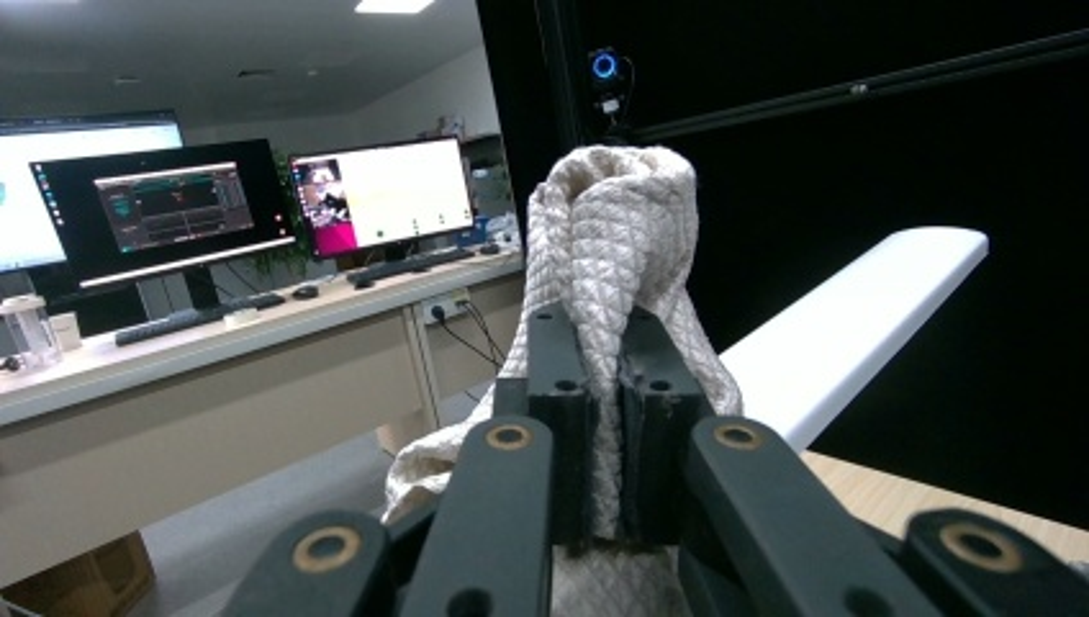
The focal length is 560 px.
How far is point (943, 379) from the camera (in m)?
1.089
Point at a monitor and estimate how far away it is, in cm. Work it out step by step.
Position in the image: (378, 194)
Edge pixels: (300, 209), (464, 175)
Span in pixels = √((464 − 300)² + (209 − 175)²) = 167 px
Real span ≈ 58.9 cm
Depth = focal length × real span ÷ span in pixels = 560 × 58.9 ÷ 167 = 197.5 cm
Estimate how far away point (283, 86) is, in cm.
589.7
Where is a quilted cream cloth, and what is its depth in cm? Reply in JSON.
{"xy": [594, 235], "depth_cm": 10.0}
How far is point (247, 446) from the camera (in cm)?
149.1
